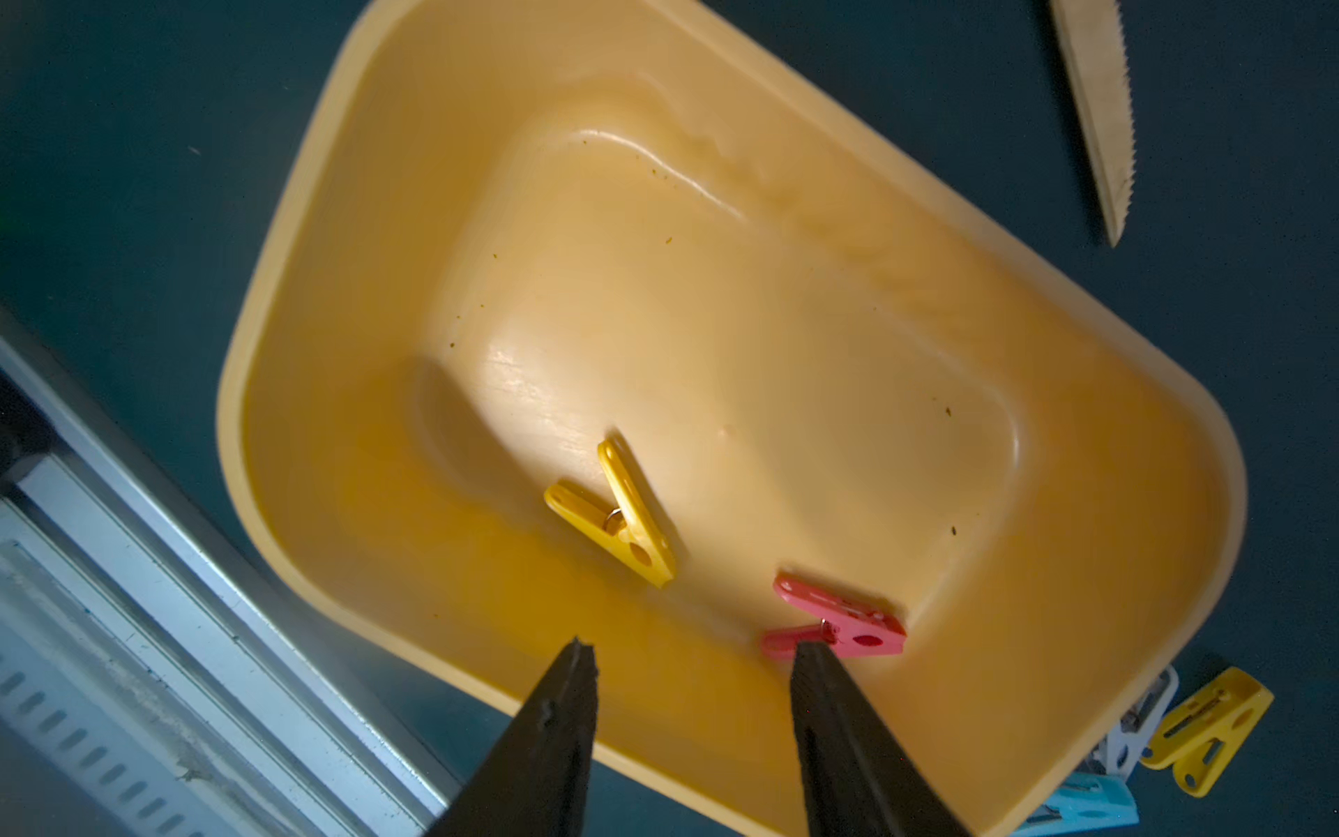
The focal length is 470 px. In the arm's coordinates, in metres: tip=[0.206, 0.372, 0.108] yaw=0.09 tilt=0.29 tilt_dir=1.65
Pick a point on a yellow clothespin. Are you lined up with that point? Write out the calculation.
Yellow clothespin: pixel (623, 515)
Going straight down, the gripper lands at: (687, 504)
Offset right in the picture ~ -0.025 m
Offset up in the picture ~ -0.002 m
Picture right, in the arm's axes = (cos(yaw), sin(yaw)) = (cos(0.09), sin(0.09)) = (0.996, 0.090)
Picture up, in the arm's axes = (-sin(yaw), cos(yaw)) = (-0.090, 0.996)
Move = offset right * picture right + offset up * picture up = -0.025 * (0.996, 0.090) + (-0.002) * (-0.090, 0.996) = (-0.025, -0.004) m
Goal = tip + move = (0.206, 0.372) + (-0.025, -0.004) = (0.181, 0.368) m
Distance to move = sqrt((-0.025)**2 + (-0.004)**2) = 0.025 m
Lined up (within 0.02 m)? 0.025 >= 0.02, so no
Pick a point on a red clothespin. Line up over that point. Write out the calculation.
Red clothespin: pixel (840, 626)
Going straight down, the gripper lands at: (687, 504)
Offset right in the picture ~ 0.062 m
Offset up in the picture ~ -0.046 m
Picture right, in the arm's axes = (cos(yaw), sin(yaw)) = (cos(0.09), sin(0.09)) = (0.996, 0.090)
Picture up, in the arm's axes = (-sin(yaw), cos(yaw)) = (-0.090, 0.996)
Move = offset right * picture right + offset up * picture up = 0.062 * (0.996, 0.090) + (-0.046) * (-0.090, 0.996) = (0.066, -0.040) m
Goal = tip + move = (0.206, 0.372) + (0.066, -0.040) = (0.272, 0.332) m
Distance to move = sqrt(0.066**2 + (-0.040)**2) = 0.077 m
Already lined up (within 0.02 m)? 0.077 >= 0.02, so no
